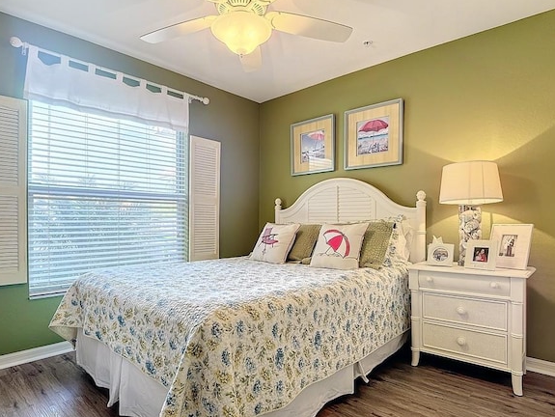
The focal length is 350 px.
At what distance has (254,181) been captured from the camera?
4427mm

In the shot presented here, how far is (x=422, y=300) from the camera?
2542mm

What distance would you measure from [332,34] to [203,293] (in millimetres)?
1685

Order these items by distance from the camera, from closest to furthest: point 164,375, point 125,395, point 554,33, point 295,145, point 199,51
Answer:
point 164,375
point 125,395
point 554,33
point 199,51
point 295,145

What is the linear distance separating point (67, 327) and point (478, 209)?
3016 mm

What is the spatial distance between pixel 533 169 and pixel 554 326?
1.11m

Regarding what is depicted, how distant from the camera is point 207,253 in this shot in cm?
381

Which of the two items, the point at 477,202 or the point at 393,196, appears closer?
the point at 477,202

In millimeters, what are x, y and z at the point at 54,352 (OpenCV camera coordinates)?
(-1749, 1133, 2753)

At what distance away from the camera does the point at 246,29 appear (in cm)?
193

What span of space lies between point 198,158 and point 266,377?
265cm

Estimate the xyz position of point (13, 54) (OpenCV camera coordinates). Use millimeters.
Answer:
(-1953, -1136, 2612)

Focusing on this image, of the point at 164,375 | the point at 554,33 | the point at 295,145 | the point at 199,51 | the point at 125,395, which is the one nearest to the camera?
the point at 164,375

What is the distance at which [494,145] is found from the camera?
2.70 meters

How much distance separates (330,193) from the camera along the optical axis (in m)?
3.61

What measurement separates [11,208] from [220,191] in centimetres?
194

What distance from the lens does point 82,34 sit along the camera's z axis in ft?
9.43

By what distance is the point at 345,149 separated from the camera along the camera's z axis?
3.61 meters

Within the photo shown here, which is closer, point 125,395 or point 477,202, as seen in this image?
point 125,395

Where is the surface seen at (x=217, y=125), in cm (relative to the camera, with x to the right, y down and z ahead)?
(-68, -95, 399)

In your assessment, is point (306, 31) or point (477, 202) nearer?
point (306, 31)

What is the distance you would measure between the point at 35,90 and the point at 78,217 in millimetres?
1011

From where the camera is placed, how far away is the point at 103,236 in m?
3.05
